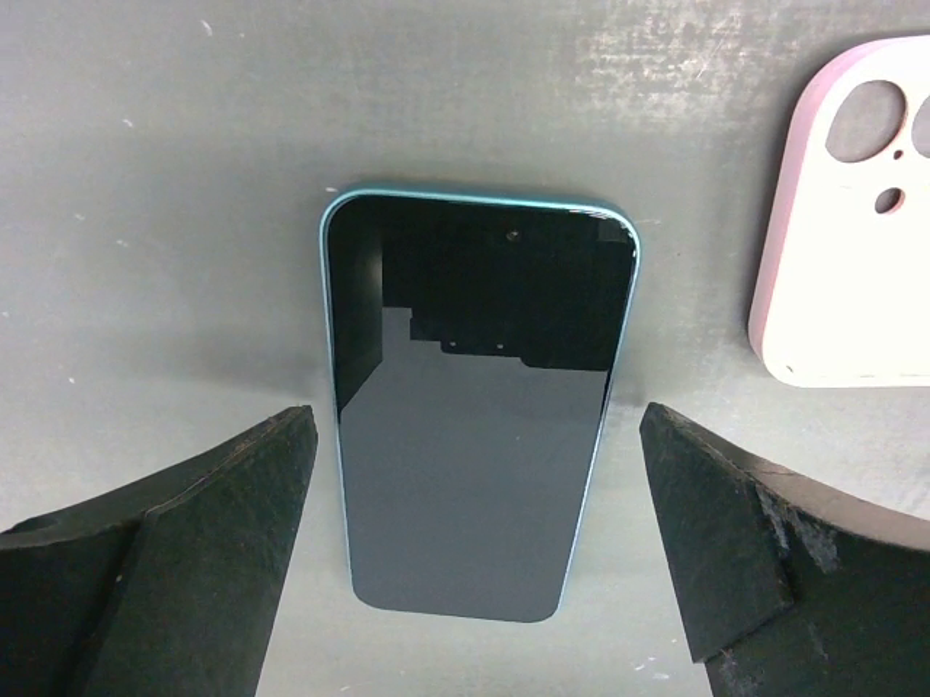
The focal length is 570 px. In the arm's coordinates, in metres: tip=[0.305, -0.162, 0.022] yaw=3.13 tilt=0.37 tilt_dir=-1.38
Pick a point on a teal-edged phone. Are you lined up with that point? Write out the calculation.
Teal-edged phone: pixel (477, 392)
Where the gripper would land: (476, 417)
Offset right in the picture: about 0.000 m
Offset up in the picture: about 0.008 m
Picture right, in the arm's axes = (cos(yaw), sin(yaw)) = (cos(3.13), sin(3.13)) = (-1.000, 0.012)
Picture up, in the arm's axes = (-sin(yaw), cos(yaw)) = (-0.012, -1.000)
Move = offset right * picture right + offset up * picture up = 0.000 * (-1.000, 0.012) + 0.008 * (-0.012, -1.000) = (0.000, -0.008) m
New position = tip + move = (0.305, -0.162) + (0.000, -0.008) = (0.305, -0.170) m
Length of the move = sqrt(0.000^2 + (-0.008)^2) = 0.008 m
Lined up (within 0.02 m)? 0.008 < 0.02, so yes
